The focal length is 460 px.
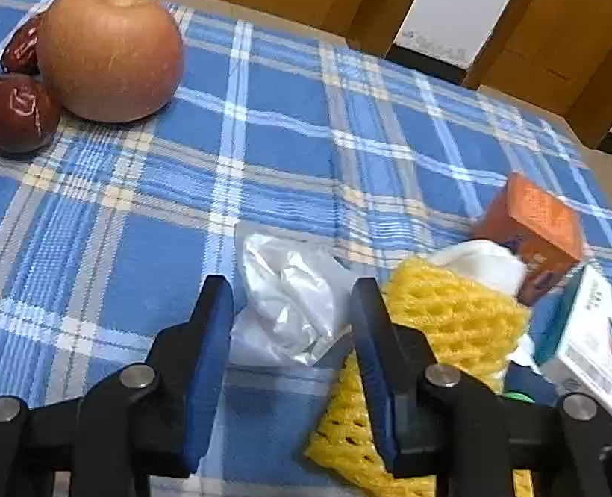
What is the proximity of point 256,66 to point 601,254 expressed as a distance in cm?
28.9

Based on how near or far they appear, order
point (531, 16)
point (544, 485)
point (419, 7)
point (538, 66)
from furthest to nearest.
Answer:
point (538, 66) > point (531, 16) > point (419, 7) > point (544, 485)

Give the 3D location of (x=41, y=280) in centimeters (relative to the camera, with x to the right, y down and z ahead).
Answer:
(-9.7, 1.5, 15.0)

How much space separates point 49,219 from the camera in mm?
166

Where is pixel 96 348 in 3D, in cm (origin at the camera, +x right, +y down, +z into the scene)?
(-7.1, 3.7, 14.5)

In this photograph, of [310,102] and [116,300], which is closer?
[116,300]

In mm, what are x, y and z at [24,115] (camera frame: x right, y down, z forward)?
(-121, -52, 163)

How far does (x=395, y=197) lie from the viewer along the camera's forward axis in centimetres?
25.1

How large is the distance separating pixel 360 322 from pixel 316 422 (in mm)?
72

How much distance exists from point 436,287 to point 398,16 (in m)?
1.567

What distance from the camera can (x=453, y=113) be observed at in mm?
341

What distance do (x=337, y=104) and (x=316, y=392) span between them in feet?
0.640

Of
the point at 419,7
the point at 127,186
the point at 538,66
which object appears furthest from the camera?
the point at 538,66

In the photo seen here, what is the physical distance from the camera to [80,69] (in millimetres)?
172

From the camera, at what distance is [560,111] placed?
2103 millimetres

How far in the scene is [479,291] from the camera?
152 millimetres

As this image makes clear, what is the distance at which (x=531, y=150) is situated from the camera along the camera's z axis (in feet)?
1.157

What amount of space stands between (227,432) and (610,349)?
0.656 feet

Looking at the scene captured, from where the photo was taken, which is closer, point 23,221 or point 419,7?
point 23,221

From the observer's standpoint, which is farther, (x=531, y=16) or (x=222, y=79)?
(x=531, y=16)

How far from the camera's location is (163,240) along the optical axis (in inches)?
7.16

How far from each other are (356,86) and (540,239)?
0.576ft

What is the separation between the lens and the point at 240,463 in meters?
0.140
